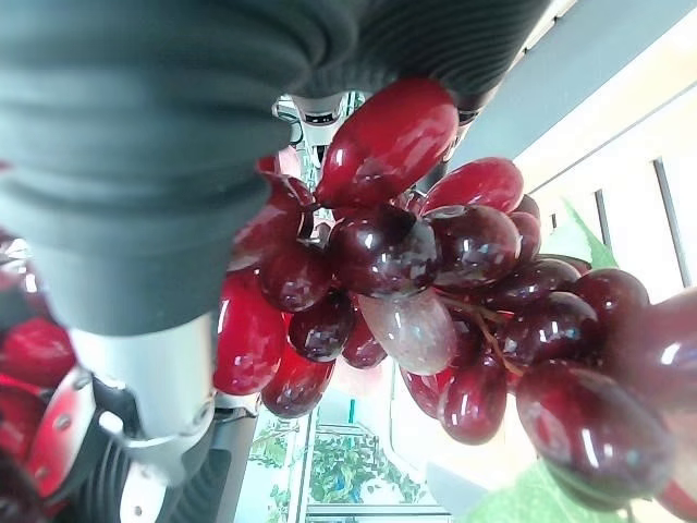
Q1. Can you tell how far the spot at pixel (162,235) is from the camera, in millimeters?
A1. 47 millimeters

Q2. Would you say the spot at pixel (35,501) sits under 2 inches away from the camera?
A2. no

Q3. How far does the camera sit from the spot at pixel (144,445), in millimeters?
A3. 68 millimeters

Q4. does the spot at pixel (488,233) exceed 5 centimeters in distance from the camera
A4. yes

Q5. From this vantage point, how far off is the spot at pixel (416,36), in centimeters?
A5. 6.4 centimeters

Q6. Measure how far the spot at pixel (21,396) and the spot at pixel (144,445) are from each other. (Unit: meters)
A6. 0.038 meters

